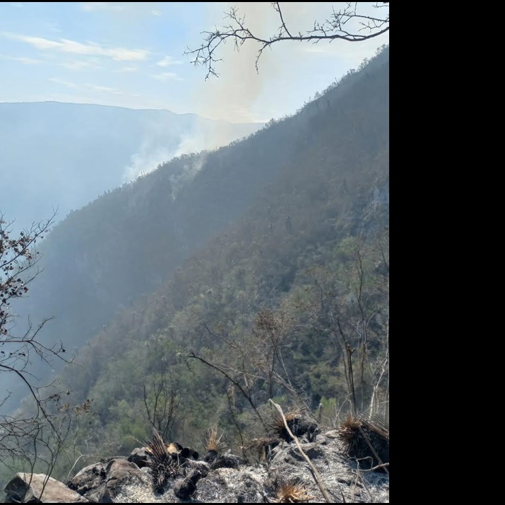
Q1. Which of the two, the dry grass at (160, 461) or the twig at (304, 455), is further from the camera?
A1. the dry grass

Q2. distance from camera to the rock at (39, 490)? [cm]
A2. Somewhere near 360 cm.

